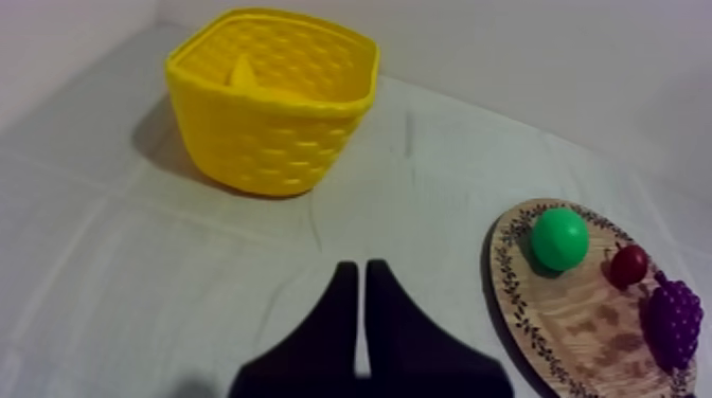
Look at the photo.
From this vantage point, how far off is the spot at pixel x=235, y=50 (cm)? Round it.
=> 46
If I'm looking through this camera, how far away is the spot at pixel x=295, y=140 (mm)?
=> 337
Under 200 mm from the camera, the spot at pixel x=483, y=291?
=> Nope
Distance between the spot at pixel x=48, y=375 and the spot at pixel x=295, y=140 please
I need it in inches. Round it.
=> 11
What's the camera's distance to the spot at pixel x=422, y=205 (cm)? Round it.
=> 45
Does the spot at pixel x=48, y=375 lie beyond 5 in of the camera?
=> Yep
